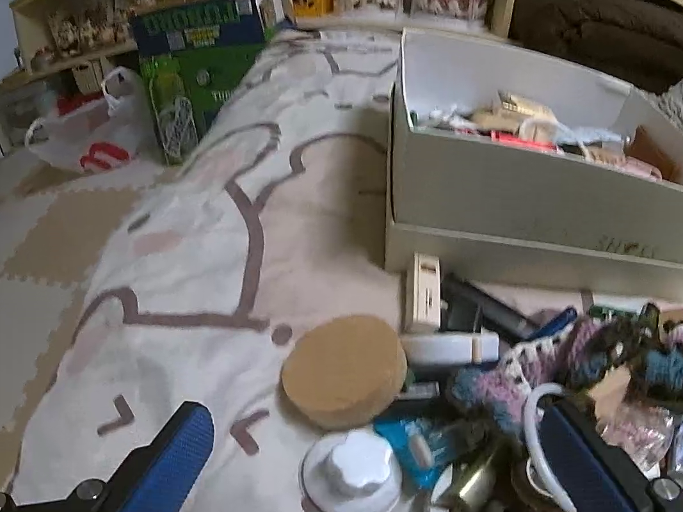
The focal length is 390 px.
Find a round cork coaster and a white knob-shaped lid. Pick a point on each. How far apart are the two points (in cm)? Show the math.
Round cork coaster: pixel (344, 372), depth ≈ 19.6 cm
White knob-shaped lid: pixel (358, 464), depth ≈ 16.2 cm
Offset across the image ≈ 3.6 cm
Depth offset = 19.6 − 16.2 = 3.4 cm
Total distance = √(offset across the image² + depth offset²) = √(3.6² + 3.4²) = 5.0 cm
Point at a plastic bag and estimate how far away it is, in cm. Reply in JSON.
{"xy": [102, 136], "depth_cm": 67.1}
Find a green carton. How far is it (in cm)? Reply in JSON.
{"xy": [198, 46], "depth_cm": 55.9}
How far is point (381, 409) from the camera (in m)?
0.19
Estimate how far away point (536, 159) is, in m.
0.21
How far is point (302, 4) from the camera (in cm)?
72.5
